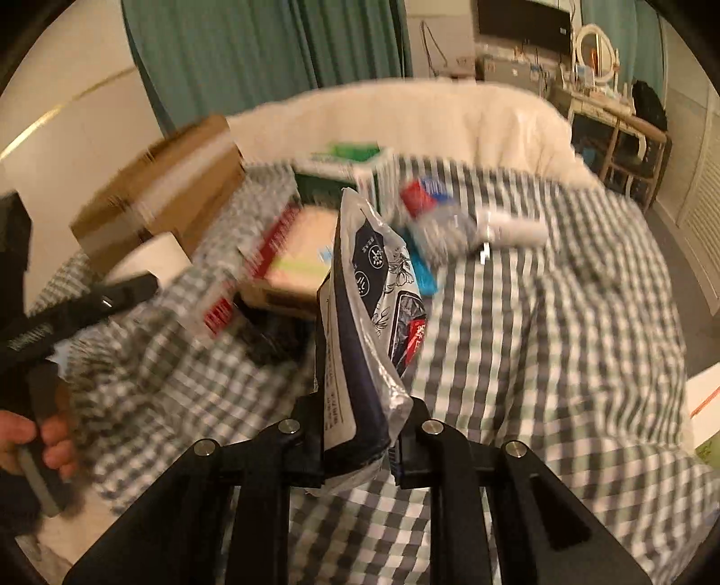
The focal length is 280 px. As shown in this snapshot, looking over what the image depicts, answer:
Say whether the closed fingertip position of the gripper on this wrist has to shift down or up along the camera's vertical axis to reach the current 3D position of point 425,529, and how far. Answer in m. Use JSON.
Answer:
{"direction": "down", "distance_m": 0.106}

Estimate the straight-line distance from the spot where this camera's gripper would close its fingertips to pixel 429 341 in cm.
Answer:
9.9

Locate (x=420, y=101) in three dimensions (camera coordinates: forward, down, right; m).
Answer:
(0.447, -0.408, 0.122)

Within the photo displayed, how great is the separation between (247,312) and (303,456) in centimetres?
17.1

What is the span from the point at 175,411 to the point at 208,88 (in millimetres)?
1631

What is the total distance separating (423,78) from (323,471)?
2.432 m

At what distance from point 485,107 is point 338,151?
379 millimetres

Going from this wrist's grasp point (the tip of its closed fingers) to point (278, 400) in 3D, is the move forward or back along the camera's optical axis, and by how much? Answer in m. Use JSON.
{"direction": "forward", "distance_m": 0.075}

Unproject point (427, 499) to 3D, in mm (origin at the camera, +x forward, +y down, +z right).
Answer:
(138, 124, 43)

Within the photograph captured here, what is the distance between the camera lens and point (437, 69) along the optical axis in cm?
143.9

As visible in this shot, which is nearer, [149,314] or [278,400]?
[278,400]

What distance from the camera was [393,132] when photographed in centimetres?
41.7

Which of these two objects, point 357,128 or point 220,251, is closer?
point 220,251

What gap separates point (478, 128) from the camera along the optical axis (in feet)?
1.305

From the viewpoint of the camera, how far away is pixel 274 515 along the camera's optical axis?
0.044 metres

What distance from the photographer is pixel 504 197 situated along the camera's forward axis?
0.301 metres

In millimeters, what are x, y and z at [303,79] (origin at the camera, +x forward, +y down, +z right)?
(1805, -1925, -488)

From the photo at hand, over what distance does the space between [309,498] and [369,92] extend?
69.8 centimetres

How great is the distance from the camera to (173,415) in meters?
0.206

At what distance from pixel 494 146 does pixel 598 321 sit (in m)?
0.351

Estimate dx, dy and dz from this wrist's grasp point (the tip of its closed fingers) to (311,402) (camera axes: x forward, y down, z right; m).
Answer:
(-0.039, -0.001, -0.018)

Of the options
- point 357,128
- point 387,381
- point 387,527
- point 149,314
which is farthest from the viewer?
point 357,128

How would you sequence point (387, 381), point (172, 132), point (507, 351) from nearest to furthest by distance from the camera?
1. point (387, 381)
2. point (507, 351)
3. point (172, 132)

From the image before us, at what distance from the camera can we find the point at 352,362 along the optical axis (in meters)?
0.079

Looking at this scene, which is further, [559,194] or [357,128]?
[357,128]

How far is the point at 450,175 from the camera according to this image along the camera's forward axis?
33.6cm

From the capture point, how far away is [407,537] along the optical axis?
0.126 metres
